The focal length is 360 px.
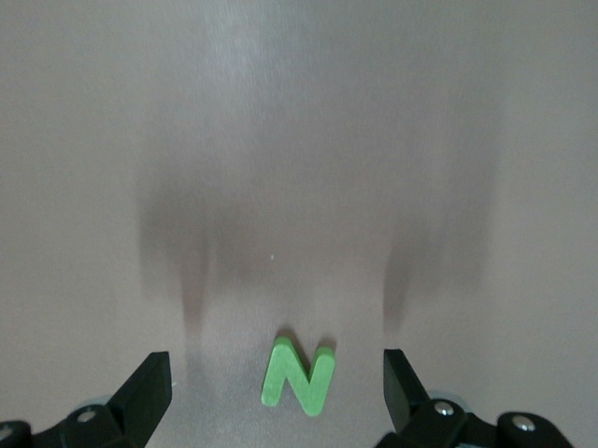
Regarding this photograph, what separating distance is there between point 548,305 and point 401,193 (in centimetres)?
8.8

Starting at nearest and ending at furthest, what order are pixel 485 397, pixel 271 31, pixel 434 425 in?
pixel 434 425
pixel 271 31
pixel 485 397

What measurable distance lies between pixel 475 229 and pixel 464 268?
1.9 centimetres

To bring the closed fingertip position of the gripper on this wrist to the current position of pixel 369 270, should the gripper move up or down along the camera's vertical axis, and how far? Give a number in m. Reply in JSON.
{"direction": "up", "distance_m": 0.039}

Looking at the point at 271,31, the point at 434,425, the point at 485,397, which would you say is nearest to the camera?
the point at 434,425

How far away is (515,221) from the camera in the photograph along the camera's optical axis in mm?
162

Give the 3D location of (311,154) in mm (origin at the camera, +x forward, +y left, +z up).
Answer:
(159, -5, 31)

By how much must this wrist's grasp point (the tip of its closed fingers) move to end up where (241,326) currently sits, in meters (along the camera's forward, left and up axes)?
(0.007, 0.017, 0.012)

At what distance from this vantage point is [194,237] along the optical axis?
165 millimetres

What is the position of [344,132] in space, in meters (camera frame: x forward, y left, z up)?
(0.158, -0.019, 0.041)

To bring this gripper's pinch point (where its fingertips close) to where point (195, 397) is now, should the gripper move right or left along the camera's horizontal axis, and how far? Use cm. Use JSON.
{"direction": "left", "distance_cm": 4.1}

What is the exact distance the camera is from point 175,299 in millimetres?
170

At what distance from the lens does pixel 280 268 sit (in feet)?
0.55

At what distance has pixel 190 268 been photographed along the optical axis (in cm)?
16.7

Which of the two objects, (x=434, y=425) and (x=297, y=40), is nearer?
(x=434, y=425)

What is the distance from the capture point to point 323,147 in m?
0.16

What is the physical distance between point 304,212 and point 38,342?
0.474 feet

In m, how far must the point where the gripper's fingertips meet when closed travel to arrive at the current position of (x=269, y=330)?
0.01

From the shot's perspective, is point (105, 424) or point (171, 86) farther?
point (171, 86)

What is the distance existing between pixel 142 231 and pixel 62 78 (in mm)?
75

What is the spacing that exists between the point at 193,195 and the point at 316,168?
2.21 inches

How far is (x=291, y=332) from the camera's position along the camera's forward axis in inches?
6.72

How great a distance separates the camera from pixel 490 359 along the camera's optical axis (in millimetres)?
171

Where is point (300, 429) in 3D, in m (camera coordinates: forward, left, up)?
(0.178, 0.000, -0.101)

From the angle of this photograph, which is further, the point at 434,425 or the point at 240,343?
the point at 240,343

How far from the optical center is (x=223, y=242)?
0.17 m

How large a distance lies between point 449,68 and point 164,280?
15.8cm
